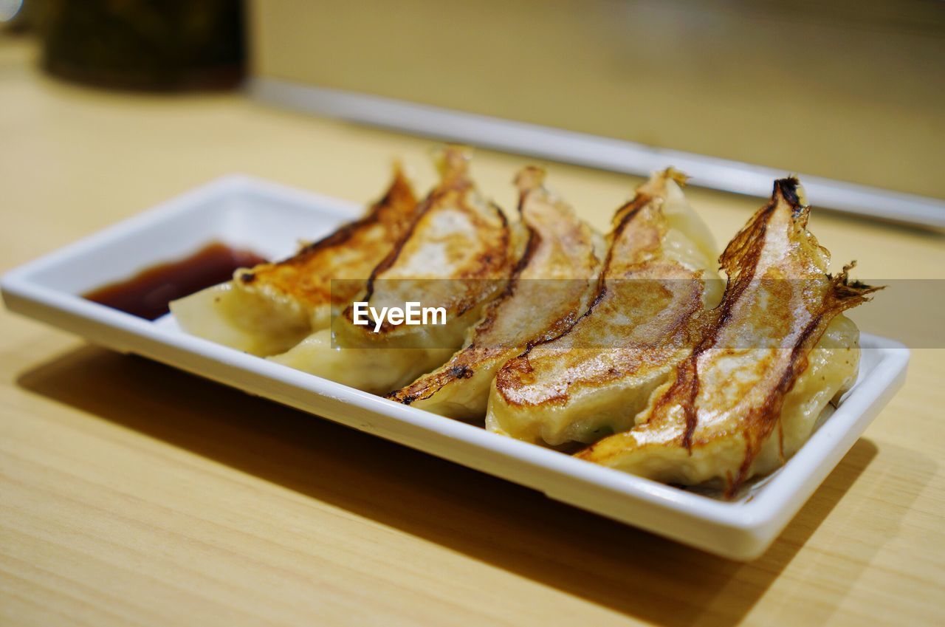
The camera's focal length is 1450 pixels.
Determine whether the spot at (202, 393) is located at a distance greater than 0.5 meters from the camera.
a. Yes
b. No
b

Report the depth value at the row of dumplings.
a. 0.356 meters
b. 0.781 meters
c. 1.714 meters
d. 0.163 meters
a

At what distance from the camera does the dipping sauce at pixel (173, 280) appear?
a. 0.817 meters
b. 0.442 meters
b

